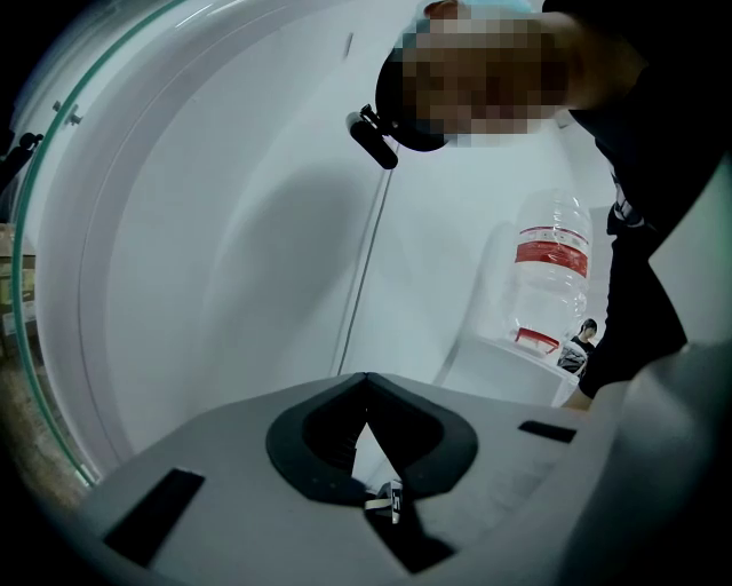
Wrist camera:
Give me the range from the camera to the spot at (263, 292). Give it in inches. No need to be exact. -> 12 inches.
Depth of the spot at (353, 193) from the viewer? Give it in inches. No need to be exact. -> 13 inches.
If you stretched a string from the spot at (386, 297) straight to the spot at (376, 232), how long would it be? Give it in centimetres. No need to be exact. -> 14 centimetres.
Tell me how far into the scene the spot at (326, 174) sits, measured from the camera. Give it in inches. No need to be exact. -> 12 inches.
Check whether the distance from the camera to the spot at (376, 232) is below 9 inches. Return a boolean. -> False
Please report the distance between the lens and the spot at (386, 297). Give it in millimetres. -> 369 millimetres.
